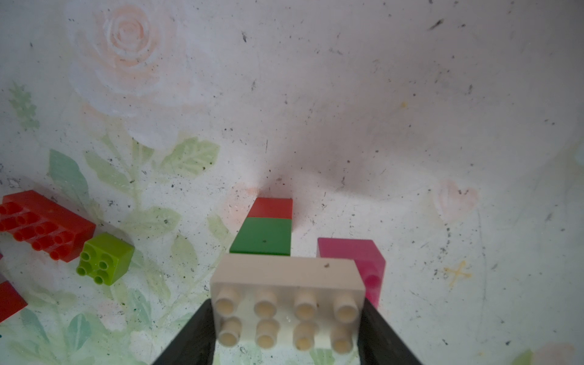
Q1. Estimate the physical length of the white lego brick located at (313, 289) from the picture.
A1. 6.0 centimeters

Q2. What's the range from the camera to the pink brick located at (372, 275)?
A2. 10.7 centimeters

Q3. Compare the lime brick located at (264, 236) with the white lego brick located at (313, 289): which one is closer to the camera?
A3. the white lego brick

